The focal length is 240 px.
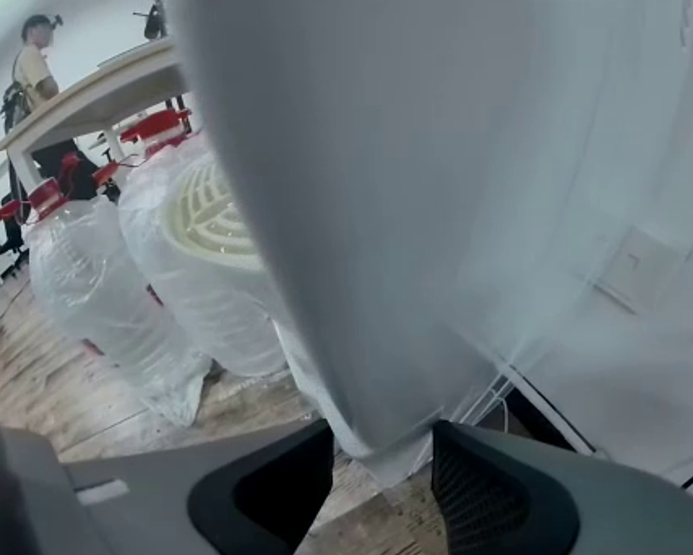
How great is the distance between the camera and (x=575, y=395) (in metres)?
0.239

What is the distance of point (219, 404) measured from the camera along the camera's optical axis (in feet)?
1.599

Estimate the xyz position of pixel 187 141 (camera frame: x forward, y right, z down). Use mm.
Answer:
(300, -222, -189)

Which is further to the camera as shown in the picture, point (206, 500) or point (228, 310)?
point (228, 310)

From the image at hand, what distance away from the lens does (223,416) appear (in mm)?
467

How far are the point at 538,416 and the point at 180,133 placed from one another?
28.28 inches

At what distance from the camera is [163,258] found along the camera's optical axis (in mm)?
331

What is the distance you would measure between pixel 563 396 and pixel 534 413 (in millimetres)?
76

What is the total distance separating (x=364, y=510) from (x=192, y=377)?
0.482 metres

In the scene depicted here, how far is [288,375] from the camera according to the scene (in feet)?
1.698

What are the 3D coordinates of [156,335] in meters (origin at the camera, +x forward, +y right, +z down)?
(0.461, -0.411, 0.111)

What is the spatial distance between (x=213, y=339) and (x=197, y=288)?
5.03 inches

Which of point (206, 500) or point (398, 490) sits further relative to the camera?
point (398, 490)

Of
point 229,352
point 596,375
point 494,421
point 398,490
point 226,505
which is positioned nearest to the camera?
point 226,505

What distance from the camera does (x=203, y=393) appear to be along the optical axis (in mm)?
511

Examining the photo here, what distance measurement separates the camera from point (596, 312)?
19.6cm

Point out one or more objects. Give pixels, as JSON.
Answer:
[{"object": "white dispenser panel", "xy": [400, 224]}]

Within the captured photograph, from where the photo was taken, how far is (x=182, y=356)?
0.521 metres
